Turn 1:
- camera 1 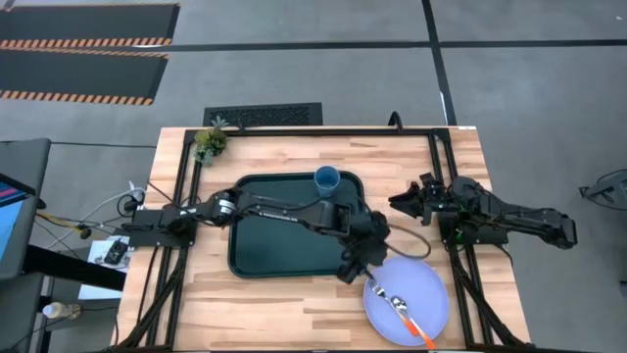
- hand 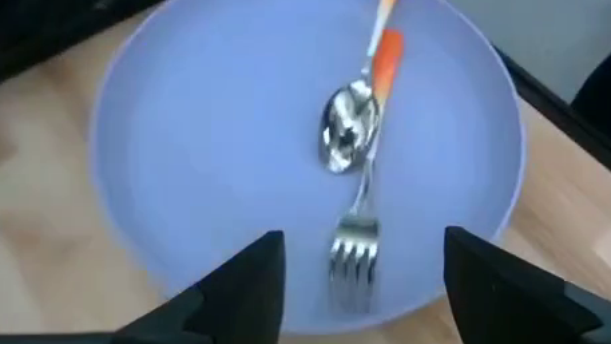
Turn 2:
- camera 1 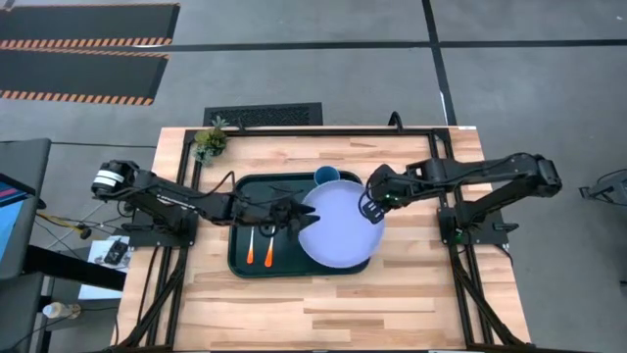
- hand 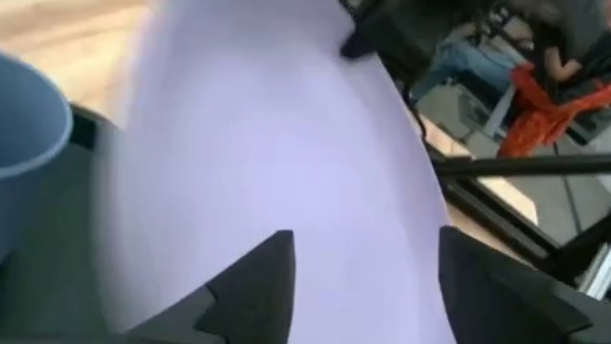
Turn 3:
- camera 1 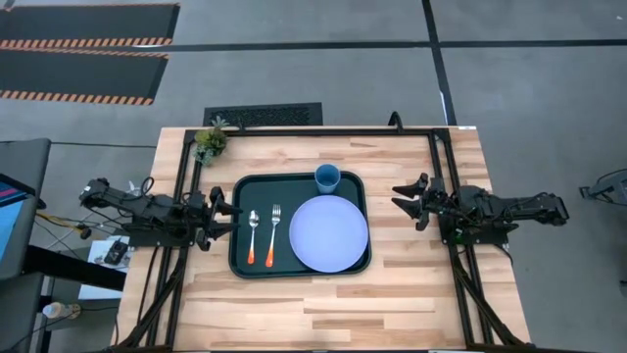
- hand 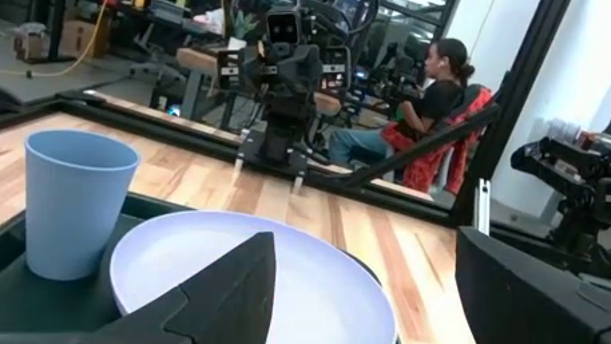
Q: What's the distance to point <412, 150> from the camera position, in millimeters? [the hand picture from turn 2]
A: 269 millimeters.
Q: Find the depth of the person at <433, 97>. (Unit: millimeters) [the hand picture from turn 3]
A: 2273 millimeters.
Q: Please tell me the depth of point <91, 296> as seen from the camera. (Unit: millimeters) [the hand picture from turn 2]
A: 266 millimeters.
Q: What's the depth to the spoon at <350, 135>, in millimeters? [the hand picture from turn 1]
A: 257 millimeters.
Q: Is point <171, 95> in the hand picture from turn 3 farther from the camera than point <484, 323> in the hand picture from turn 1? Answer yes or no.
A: Yes.
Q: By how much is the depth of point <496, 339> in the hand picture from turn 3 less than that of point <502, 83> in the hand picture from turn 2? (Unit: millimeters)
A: 2084 millimeters.
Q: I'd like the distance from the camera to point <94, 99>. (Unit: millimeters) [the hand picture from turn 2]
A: 374 millimeters.
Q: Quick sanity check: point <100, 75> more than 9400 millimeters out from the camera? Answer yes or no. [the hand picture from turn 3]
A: No.
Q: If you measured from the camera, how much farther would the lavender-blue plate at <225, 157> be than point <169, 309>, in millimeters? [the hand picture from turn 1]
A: 199 millimeters.
